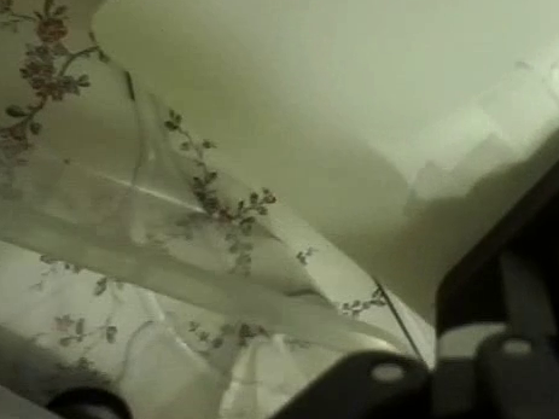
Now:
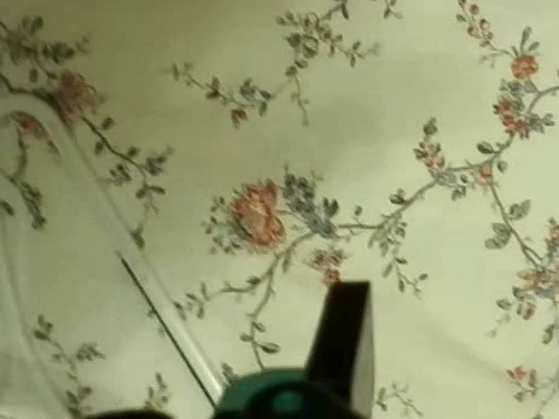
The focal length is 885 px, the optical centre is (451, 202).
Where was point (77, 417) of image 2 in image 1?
[208, 203]
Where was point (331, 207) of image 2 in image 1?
hidden
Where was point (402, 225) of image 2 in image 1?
hidden
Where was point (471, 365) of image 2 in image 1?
hidden
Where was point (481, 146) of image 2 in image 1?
out of view
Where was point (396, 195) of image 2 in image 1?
hidden
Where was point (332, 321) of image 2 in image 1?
on the gripper
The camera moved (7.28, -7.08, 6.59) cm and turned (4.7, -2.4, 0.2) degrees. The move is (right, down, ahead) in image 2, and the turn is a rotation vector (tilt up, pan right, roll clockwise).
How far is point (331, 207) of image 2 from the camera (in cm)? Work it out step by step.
In image 1: hidden, so can't triangulate
Estimated depth ≈ 48.2 cm
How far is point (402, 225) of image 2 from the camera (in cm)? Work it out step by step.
In image 1: hidden, so can't triangulate
Estimated depth ≈ 48.9 cm
